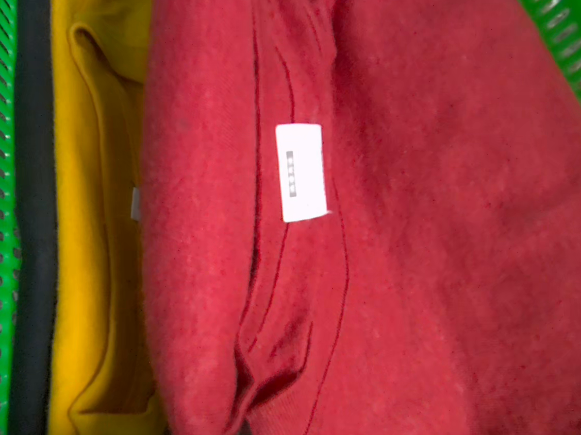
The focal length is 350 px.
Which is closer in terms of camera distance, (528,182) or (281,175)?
(281,175)

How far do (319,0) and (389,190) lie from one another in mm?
71

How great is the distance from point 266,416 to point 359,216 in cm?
7.0

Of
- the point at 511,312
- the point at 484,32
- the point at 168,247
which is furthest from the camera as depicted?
the point at 484,32

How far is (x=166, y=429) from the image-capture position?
7.5 centimetres

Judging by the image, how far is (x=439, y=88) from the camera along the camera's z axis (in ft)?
0.478

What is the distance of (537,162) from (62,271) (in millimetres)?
172

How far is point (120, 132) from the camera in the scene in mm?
141

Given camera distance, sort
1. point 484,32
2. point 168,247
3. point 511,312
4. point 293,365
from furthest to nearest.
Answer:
point 484,32
point 511,312
point 293,365
point 168,247

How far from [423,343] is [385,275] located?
0.079 ft

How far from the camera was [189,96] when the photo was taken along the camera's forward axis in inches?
3.21

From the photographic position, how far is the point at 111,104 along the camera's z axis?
0.142m

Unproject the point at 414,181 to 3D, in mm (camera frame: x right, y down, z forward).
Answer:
(42, -12, 137)

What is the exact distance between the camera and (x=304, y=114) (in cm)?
12.5

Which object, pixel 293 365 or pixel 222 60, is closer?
pixel 222 60

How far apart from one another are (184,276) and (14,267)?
7.5 centimetres

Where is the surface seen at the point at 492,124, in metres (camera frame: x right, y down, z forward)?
(0.069, -0.031, 0.146)

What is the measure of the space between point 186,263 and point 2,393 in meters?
0.077

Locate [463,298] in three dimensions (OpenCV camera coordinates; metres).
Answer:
(0.056, 0.027, 0.134)

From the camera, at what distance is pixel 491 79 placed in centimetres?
15.0

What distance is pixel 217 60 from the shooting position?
0.284 feet

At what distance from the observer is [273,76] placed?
0.119m

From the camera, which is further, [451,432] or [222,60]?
[451,432]
